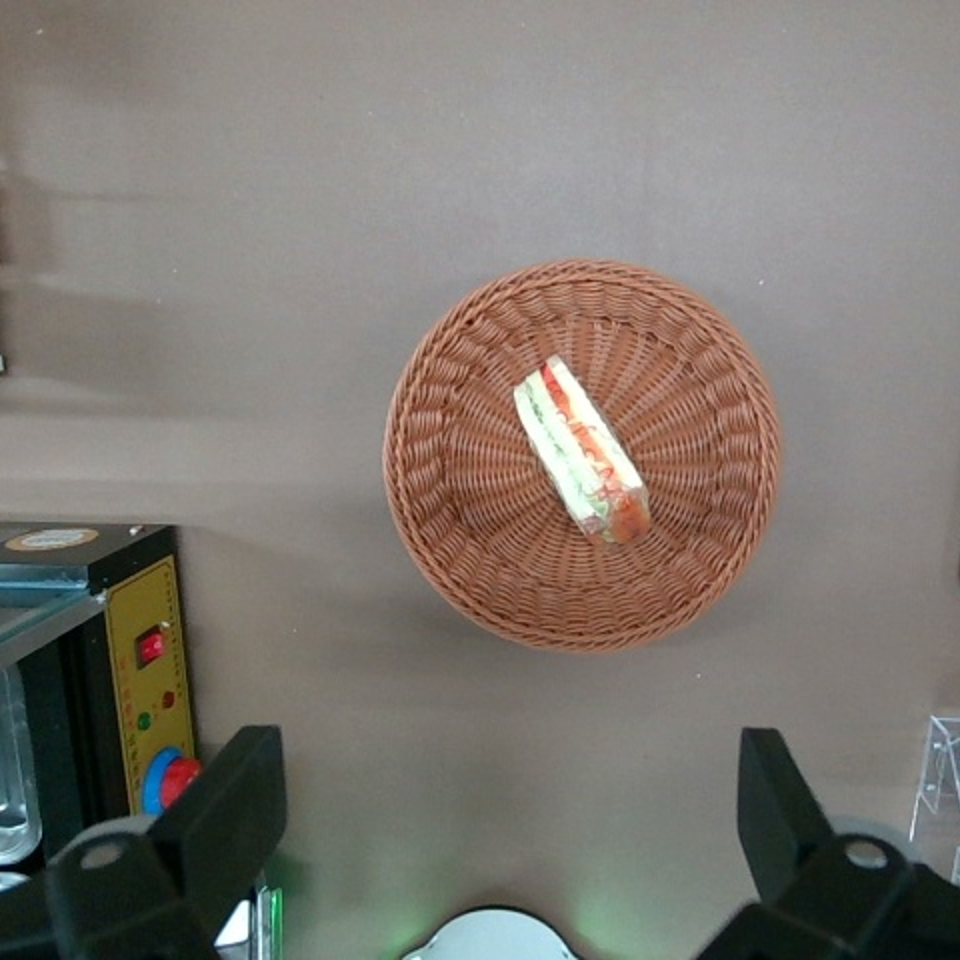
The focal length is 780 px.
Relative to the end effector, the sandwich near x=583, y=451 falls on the right.
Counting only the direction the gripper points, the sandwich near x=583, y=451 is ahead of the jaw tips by 37.1 centimetres.
